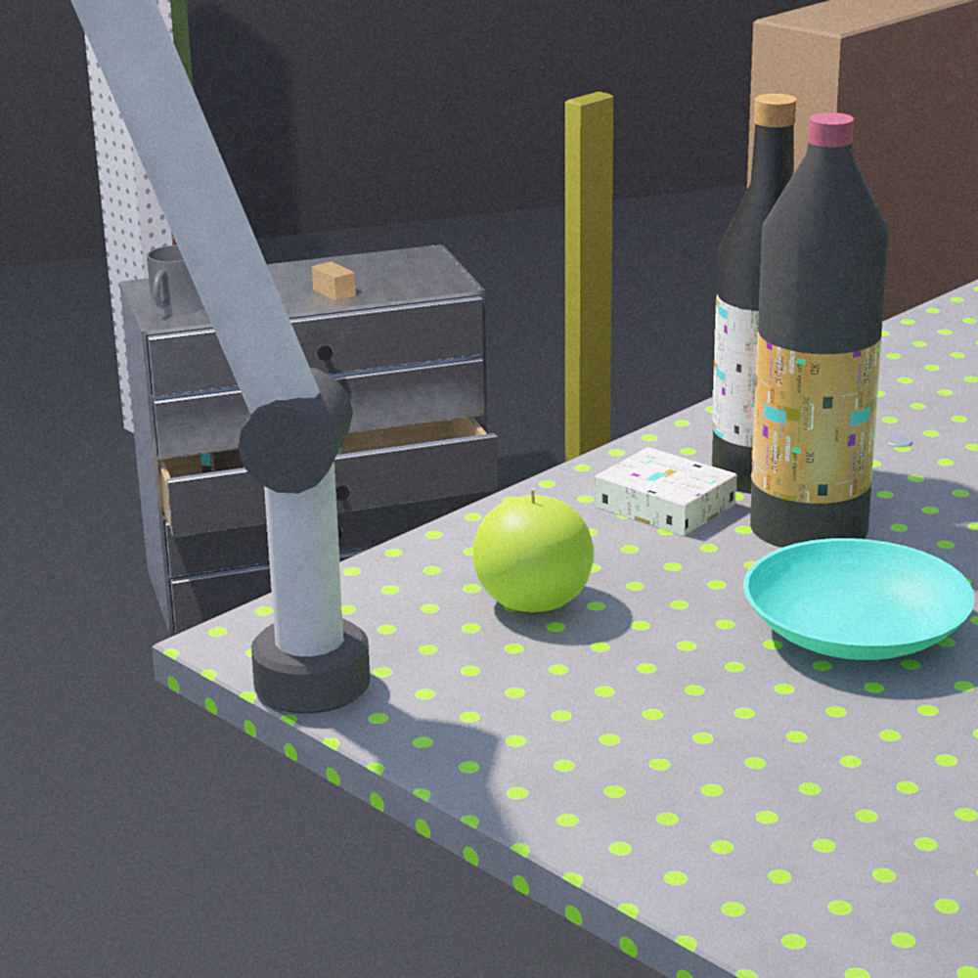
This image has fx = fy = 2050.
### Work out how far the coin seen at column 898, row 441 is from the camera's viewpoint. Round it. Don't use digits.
Five feet

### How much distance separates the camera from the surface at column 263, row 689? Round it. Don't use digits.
Four feet

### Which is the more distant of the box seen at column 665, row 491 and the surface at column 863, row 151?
The surface at column 863, row 151

